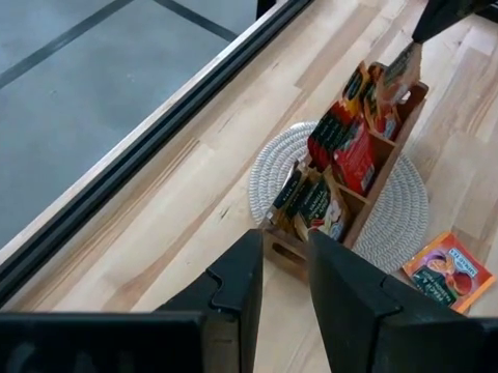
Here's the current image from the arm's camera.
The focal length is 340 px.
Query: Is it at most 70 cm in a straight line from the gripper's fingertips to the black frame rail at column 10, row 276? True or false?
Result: True.
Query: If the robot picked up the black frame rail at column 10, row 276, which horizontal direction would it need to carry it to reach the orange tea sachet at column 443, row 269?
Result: right
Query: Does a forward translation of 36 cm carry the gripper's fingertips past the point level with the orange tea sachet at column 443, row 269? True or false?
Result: True.
